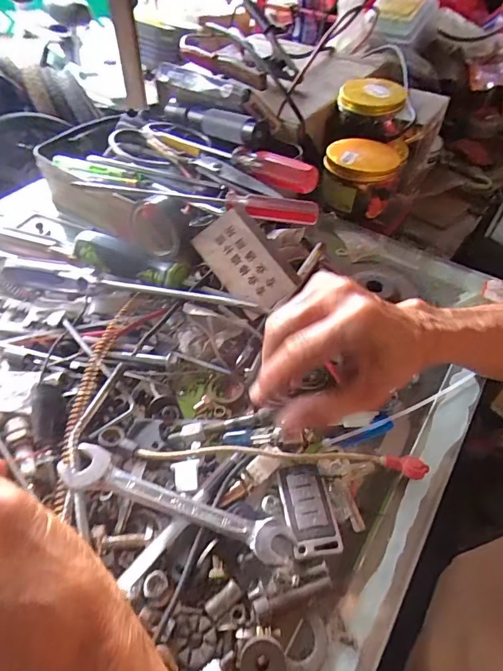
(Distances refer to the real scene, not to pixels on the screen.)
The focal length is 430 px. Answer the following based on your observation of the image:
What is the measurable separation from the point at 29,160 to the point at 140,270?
2.254 meters

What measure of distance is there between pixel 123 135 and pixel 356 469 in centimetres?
42.0

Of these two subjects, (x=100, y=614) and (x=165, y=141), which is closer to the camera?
(x=100, y=614)

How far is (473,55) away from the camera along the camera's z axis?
2.959ft

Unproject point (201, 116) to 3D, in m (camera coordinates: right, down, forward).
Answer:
(-0.058, -0.255, 0.497)

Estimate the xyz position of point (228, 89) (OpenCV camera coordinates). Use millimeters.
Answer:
(-24, -258, 449)

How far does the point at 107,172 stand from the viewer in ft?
1.473

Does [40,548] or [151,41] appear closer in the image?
[40,548]

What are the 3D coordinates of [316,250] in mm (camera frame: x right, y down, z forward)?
(57, -74, 372)

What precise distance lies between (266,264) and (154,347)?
11.5cm

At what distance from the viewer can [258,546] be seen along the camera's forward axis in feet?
0.822

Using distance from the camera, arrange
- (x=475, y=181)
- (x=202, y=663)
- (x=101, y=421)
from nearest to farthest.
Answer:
1. (x=202, y=663)
2. (x=101, y=421)
3. (x=475, y=181)

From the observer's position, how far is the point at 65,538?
0.171m

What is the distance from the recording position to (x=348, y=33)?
816 mm

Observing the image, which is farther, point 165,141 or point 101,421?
point 165,141

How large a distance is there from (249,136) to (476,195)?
526 mm

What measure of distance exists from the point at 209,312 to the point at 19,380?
152 millimetres

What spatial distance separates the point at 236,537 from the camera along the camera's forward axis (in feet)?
0.836

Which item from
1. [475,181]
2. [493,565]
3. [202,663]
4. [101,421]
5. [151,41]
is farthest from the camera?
[151,41]

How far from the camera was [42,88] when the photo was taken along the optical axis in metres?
2.012

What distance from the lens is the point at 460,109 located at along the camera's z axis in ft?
2.882

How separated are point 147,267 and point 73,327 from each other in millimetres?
80

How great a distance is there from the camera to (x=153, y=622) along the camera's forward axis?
0.768 feet
